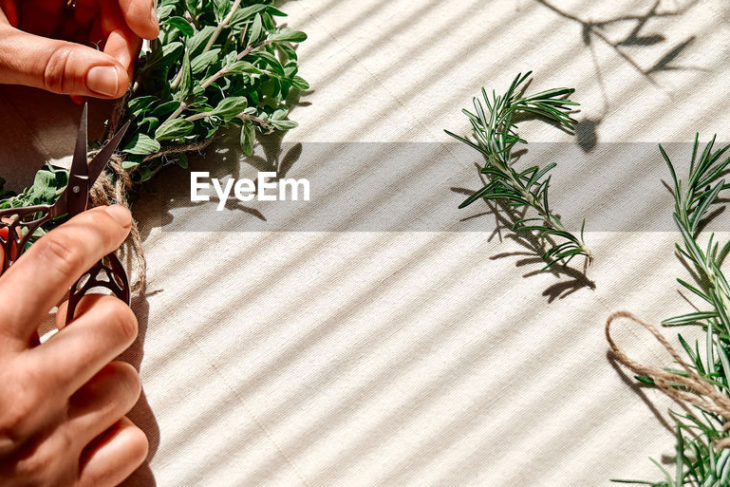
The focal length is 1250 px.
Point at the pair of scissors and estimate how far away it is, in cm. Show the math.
Position in the image: (57, 213)
Edges: (4, 271), (125, 122)
Apparent size = sqrt((125 - 4)**2 + (271 - 122)**2) = 192 px
Real size ~ 9.5 cm
Distance = focal length * real size / apparent size = 1250 * 9.5 / 192 = 61.8 cm
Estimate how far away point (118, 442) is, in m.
0.588
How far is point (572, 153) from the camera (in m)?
0.669
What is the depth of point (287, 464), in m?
0.605
